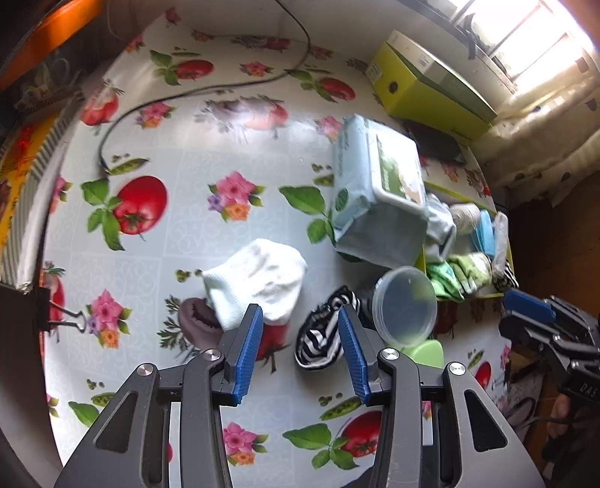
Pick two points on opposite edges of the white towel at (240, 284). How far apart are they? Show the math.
Real size ≈ 8.1 cm
Edge pixels: (205, 288), (303, 278)
Size in the image = √((303 − 205)² + (288 − 278)²) = 99 px
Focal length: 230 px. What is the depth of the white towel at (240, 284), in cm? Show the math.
Distance = focal length × real size / size in the image = 230 × 8.1 / 99 = 18.8 cm
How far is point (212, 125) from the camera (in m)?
0.239
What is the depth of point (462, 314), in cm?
27.1
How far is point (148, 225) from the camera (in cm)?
19.3
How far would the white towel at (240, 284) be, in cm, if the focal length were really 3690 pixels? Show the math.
Distance = focal length × real size / size in the image = 3690 × 8.1 / 99 = 301.9 cm
